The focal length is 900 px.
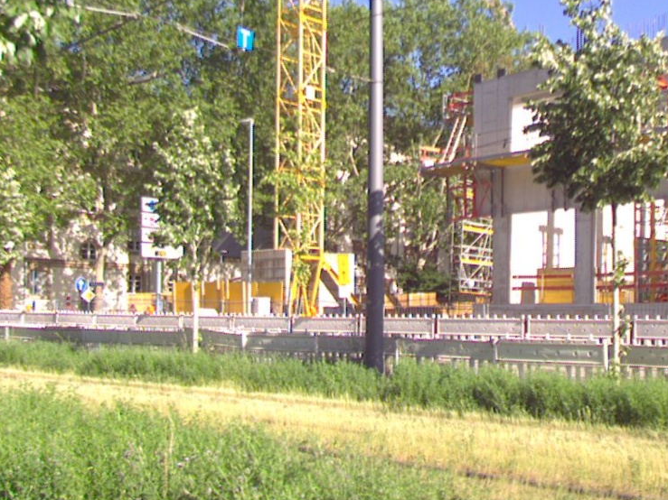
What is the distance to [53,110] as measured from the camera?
60299 mm

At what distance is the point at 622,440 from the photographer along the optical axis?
33.1ft

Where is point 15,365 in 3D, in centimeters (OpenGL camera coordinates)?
(-767, -272, -2211)

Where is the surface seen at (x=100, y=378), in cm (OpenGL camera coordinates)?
(-488, -265, -1911)

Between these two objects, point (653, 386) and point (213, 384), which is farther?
point (213, 384)

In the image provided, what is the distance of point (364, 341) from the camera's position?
1760 centimetres

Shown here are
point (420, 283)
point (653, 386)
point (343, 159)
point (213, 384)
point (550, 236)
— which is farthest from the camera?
point (420, 283)

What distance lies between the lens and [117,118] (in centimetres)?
5036

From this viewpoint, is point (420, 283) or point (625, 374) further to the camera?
point (420, 283)

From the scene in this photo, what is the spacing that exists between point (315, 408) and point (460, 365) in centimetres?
318

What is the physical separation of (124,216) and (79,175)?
8.26m

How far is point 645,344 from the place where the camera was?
1347 centimetres

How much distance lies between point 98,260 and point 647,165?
174ft

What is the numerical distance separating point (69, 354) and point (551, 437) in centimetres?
1478

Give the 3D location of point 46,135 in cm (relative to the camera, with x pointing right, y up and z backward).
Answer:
(-1655, 637, -5313)

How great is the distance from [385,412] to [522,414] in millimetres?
2201

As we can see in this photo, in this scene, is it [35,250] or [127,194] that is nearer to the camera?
[35,250]

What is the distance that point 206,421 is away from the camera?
39.0ft

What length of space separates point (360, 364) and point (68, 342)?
1155 centimetres

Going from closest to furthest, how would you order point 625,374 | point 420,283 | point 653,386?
point 653,386 < point 625,374 < point 420,283

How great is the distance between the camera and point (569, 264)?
41723 mm

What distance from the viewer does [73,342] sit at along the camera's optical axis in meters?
24.8

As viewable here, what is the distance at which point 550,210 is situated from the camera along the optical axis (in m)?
34.7
